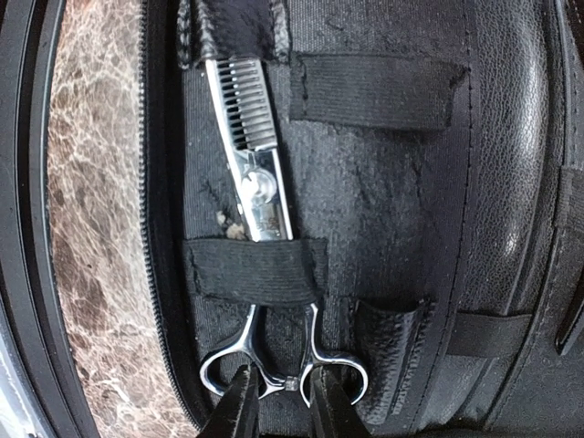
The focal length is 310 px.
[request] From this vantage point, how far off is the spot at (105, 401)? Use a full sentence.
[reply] The photo places the spot at (105, 401) at a depth of 12.3 cm.
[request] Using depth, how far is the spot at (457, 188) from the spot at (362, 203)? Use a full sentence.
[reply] distance from the spot at (457, 188) to the spot at (362, 203) is roughly 2.7 cm
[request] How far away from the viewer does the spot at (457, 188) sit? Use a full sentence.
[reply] The distance between the lens and the spot at (457, 188) is 7.6 cm.
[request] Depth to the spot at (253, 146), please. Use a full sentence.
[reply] The camera sees the spot at (253, 146) at a depth of 7.4 cm.
